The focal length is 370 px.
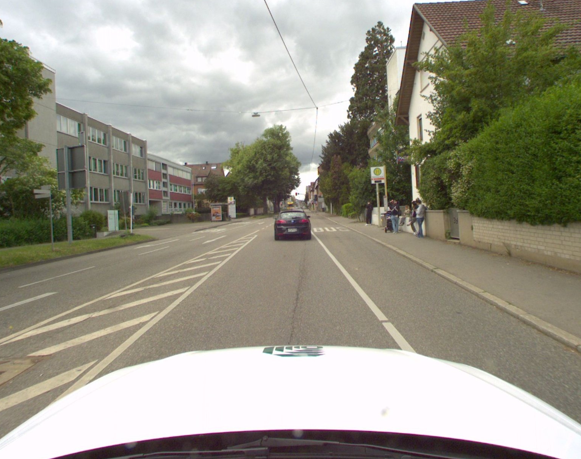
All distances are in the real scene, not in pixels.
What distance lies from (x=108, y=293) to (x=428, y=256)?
737cm

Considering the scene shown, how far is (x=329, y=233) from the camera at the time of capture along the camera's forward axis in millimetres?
19231

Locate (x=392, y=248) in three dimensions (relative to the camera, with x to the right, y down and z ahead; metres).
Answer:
(3.35, 0.58, 12.24)

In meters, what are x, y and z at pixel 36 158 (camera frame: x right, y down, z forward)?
(-15.81, -4.40, 22.55)

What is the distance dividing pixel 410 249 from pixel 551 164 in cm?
510

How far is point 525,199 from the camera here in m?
7.46

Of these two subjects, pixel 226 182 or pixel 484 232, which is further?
pixel 226 182

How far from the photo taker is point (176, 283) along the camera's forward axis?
7342mm

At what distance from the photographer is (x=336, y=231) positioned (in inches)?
817

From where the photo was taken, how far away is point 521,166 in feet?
24.3

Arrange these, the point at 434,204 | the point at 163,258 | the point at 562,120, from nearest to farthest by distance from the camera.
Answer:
the point at 562,120 → the point at 163,258 → the point at 434,204

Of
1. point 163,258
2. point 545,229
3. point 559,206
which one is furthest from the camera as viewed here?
point 163,258

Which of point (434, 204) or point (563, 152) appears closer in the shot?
point (563, 152)

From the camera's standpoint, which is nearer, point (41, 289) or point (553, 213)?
point (553, 213)

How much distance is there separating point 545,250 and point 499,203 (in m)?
1.43

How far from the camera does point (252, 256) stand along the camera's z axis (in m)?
10.9

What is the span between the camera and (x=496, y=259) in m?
8.23

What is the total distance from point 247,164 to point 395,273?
2451 inches

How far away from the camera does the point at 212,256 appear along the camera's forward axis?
440 inches

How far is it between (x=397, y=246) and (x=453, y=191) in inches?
95.4

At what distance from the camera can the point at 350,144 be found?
56150 mm

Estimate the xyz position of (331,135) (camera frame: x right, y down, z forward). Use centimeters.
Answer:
(606, -1400, 5464)

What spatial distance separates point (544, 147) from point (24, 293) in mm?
10110
